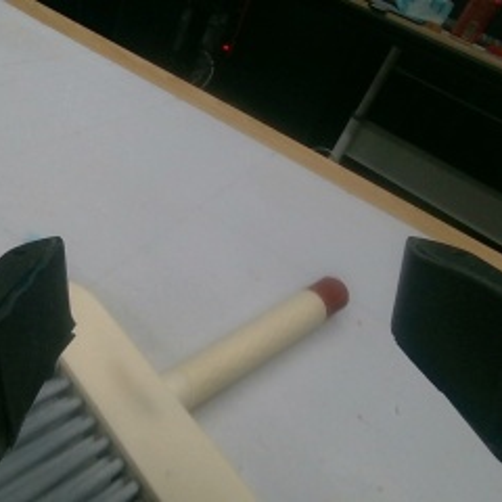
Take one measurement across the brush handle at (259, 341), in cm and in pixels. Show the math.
Real span: about 2.2 cm
Edges: (247, 322), (270, 357)
Span in pixels = sqrt((270 - 247)^2 + (357 - 322)^2) = 42 px
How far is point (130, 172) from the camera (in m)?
0.346
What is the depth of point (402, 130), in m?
1.515
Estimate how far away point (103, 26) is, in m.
1.453
